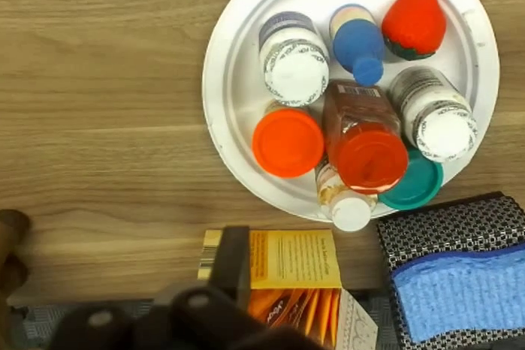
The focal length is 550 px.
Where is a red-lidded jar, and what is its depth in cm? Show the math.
Position in the image: (368, 155)
Edge pixels: (326, 144), (400, 127)
Apparent size = sqrt((400 - 326)^2 + (144 - 127)^2) = 76 px
True size: about 5.0 cm
Depth = focal length * true size / apparent size = 550 * 5.0 / 76 = 36.2 cm
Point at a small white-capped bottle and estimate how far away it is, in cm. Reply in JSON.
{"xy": [348, 204], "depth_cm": 37.1}
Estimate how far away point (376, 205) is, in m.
0.465
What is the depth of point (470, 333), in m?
0.438
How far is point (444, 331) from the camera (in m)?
0.425
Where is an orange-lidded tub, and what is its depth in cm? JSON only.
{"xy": [287, 143], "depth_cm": 38.8}
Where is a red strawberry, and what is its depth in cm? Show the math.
Position in the image: (415, 23)
Edge pixels: (387, 40), (443, 11)
Apparent size = sqrt((443 - 387)^2 + (40 - 11)^2) = 63 px
True size: about 4.1 cm
Depth = focal length * true size / apparent size = 550 * 4.1 / 63 = 35.8 cm
